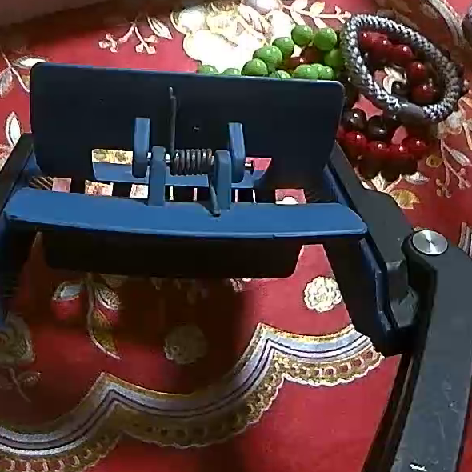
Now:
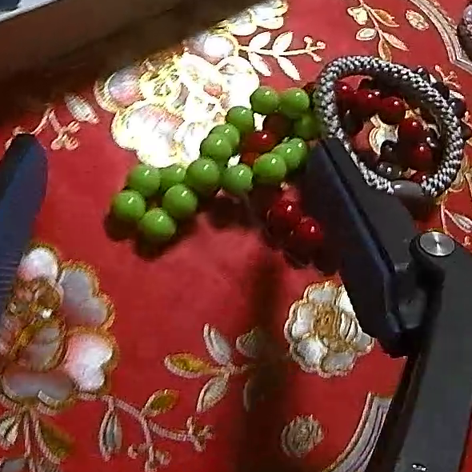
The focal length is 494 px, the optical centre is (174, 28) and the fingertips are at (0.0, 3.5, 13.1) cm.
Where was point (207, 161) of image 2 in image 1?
[259, 62]
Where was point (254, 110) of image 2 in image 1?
[294, 41]
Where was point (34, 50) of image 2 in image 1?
out of view
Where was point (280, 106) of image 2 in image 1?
[315, 40]
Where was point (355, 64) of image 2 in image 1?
[374, 22]
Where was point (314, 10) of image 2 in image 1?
out of view
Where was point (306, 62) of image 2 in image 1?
[335, 23]
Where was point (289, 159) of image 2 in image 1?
[320, 72]
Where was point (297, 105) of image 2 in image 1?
[328, 39]
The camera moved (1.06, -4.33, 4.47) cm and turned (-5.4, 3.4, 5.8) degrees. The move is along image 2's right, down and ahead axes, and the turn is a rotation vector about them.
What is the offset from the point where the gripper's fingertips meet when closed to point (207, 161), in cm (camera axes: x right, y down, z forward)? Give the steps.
Same point in image 1: (259, 62)
Lens distortion: small
Without the rotation = (259, 62) rotated by (5.4, -3.4, -5.8) degrees = (230, 8)
Parallax in y = 8 - 161 = -153 px
Pixels from centre = 8 - 28 = -20 px
Depth = (focal length * move down - pixels from centre * move ahead) / parallax = (494 * (-4.33) - (-20) * 4.47) / (-153) = (-2139.02 - (-89.4)) / (-153) = -2049.62 / (-153) = 13.4 cm
Right of the camera = (x - centre x) * depth / focal length = (207 - 174) * 13.4 / 494 = 0.9 cm
Down from the camera = (y - centre y) * depth / focal length = (161 - 28) * 13.4 / 494 = 3.6 cm
From the fingertips = (right, down, depth) - fingertips = (0.9, 3.6, 13.4) - (0.0, 3.5, 13.1) = (0.9, 0.1, 0.3) cm
Would the fingertips close on that exact spot? yes
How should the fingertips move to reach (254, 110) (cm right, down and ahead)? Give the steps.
Same point in image 1: (294, 41)
Lens distortion: small
Without the rotation = (294, 41) rotated by (5.4, -3.4, -5.8) degrees = (262, -16)
Parallax in y = -16 - 110 = -126 px
Pixels from centre = -16 - 28 = -44 px
Depth = (focal length * move down - pixels from centre * move ahead) / parallax = (494 * (-4.33) - (-44) * 4.47) / (-126) = (-2139.02 - (-196.68)) / (-126) = -1942.34 / (-126) = 15.4 cm
Right of the camera = (x - centre x) * depth / focal length = (254 - 174) * 15.4 / 494 = 2.5 cm
Down from the camera = (y - centre y) * depth / focal length = (110 - 28) * 15.4 / 494 = 2.6 cm
From the fingertips = (right, down, depth) - fingertips = (2.5, 2.6, 15.4) - (0.0, 3.5, 13.1) = (2.5, -0.9, 2.3) cm
Would the fingertips close on that exact spot? no
